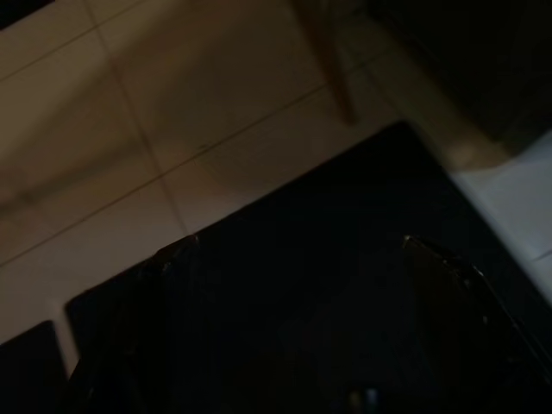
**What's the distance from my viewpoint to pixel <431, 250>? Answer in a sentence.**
Pixel <431, 250> sits about 3.8 inches away.

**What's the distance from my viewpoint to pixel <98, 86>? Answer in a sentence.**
Pixel <98, 86> sits about 35.1 inches away.

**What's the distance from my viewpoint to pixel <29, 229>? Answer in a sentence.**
Pixel <29, 229> sits about 32.6 inches away.

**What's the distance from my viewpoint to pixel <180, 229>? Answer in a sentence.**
Pixel <180, 229> sits about 30.3 inches away.

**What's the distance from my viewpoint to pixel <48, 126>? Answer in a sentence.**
Pixel <48, 126> sits about 34.7 inches away.

